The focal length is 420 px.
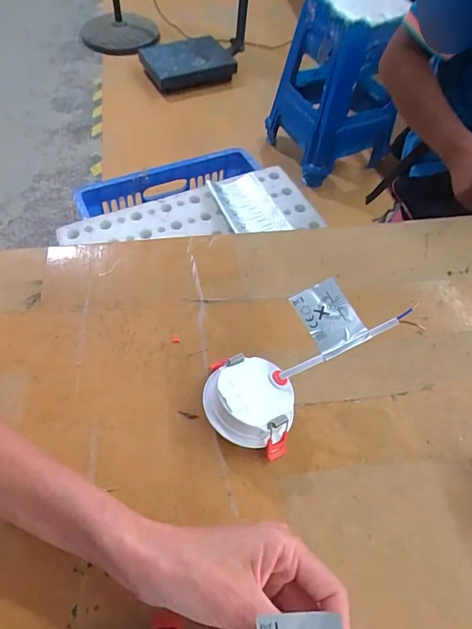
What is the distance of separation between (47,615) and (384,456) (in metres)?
0.26

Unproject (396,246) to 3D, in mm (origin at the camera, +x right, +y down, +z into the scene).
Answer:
(164, -70, 437)

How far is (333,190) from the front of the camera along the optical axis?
5.767 feet

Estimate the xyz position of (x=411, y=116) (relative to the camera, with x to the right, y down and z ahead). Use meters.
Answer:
(0.286, -0.322, 0.700)

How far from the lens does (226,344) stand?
0.37 metres

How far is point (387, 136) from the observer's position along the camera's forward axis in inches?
67.81

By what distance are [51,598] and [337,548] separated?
0.19 meters

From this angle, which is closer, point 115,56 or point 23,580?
point 23,580

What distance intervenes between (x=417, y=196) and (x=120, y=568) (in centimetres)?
73.7

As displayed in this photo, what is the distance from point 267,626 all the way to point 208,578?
1.37 inches

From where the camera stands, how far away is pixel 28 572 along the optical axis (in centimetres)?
26.2

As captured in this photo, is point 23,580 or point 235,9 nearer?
point 23,580

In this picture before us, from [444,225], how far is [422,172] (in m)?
0.36

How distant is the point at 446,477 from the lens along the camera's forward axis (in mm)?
321

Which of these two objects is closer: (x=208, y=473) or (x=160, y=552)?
(x=160, y=552)

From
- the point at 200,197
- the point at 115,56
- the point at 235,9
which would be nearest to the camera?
the point at 200,197

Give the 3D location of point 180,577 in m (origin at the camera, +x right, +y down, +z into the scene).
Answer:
(-0.029, 0.135, 0.210)

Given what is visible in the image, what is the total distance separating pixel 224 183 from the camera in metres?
1.02

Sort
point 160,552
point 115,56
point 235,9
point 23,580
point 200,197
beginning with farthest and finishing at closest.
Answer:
point 115,56, point 235,9, point 200,197, point 23,580, point 160,552

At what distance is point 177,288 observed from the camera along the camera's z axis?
1.304 ft

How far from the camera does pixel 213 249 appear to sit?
0.42m

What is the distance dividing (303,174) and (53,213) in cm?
100.6

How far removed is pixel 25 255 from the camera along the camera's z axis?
40.8 centimetres
